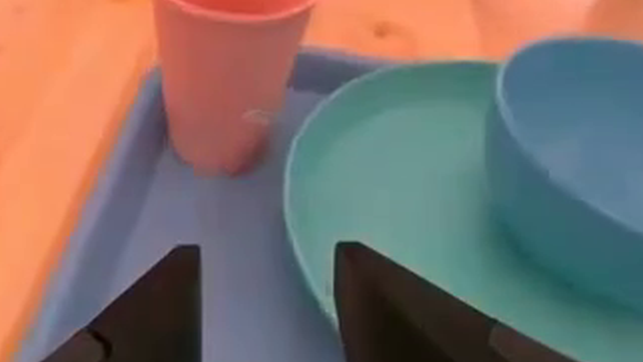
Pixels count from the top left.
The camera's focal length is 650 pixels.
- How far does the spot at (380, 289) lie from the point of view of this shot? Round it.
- 0.09 m
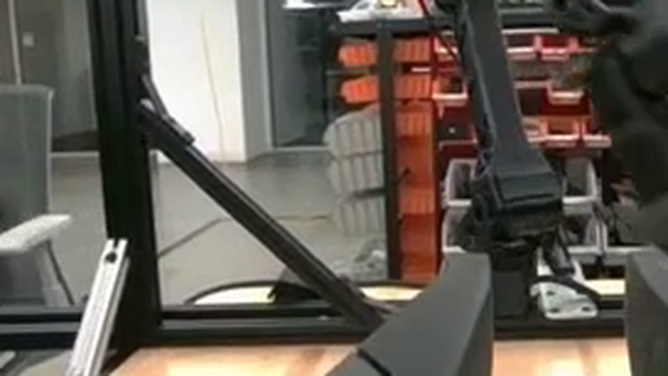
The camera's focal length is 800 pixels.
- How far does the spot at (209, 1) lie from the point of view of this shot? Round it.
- 5.50 m
